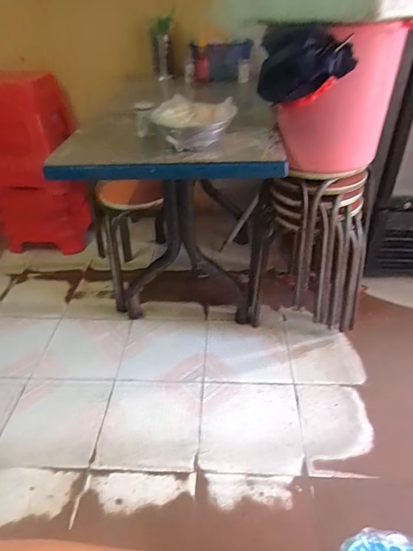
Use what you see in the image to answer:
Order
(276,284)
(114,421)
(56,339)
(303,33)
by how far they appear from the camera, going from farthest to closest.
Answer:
(276,284) → (56,339) → (114,421) → (303,33)

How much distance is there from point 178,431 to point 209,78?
4.449 feet

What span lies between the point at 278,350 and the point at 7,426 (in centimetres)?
92.0

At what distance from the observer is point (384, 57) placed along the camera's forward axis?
0.88 m

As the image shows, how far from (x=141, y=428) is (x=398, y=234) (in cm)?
119.9

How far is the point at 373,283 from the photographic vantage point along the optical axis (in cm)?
160.8

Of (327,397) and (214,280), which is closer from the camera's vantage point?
(327,397)

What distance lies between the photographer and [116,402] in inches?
48.40

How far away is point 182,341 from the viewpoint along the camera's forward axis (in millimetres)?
1417

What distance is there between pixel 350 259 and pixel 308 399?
1.511ft

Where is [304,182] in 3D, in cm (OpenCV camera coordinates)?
(28.7, -27.0, 110.5)

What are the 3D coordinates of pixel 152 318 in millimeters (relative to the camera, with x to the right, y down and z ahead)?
(-219, 173, 1522)

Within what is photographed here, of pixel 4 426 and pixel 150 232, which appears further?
pixel 150 232

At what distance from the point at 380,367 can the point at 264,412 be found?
1.552 feet

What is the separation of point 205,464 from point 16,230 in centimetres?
141.2

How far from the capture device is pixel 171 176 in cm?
92.1

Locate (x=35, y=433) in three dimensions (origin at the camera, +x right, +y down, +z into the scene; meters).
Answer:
(-0.527, 0.485, 1.166)

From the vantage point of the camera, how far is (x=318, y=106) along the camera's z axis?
94.0 cm

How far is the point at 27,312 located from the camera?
1.57 m

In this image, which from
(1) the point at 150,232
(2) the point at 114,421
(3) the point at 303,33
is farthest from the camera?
(1) the point at 150,232

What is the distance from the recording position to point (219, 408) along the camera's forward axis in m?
1.19

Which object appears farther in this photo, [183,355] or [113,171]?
[183,355]

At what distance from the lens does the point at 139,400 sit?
1232 mm
